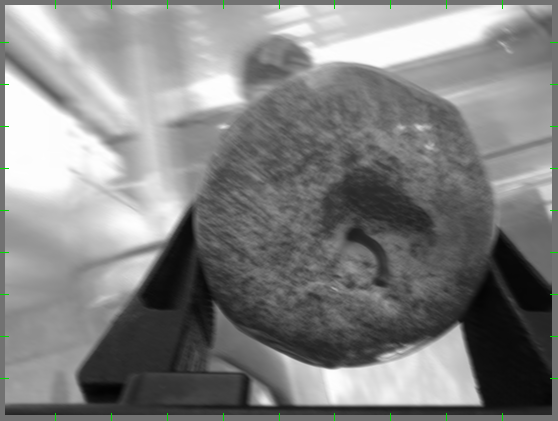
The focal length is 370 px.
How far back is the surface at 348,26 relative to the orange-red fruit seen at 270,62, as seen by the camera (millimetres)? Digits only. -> 79
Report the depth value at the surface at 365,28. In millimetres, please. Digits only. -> 399
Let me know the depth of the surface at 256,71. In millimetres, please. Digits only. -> 322
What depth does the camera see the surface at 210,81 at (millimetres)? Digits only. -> 408
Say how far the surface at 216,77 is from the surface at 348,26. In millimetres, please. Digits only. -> 156
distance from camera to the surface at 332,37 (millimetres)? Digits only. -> 399
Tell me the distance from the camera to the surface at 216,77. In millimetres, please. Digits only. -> 407
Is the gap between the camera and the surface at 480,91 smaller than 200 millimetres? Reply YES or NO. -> NO.
